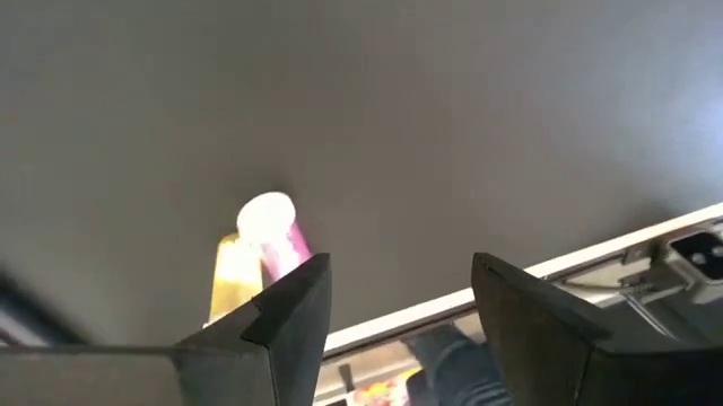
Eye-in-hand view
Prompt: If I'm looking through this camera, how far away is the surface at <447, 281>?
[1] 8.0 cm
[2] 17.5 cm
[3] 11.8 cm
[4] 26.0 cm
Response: 4

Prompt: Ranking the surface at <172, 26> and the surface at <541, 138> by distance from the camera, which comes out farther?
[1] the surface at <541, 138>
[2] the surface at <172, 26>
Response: 1

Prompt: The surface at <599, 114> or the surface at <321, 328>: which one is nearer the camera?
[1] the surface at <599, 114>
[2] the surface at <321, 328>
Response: 2

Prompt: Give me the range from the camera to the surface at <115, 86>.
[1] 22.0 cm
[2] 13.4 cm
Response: 2

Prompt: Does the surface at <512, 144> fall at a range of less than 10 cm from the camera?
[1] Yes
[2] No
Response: 2

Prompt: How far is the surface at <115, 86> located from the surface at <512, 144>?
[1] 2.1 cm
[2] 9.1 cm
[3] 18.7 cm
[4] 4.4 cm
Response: 3

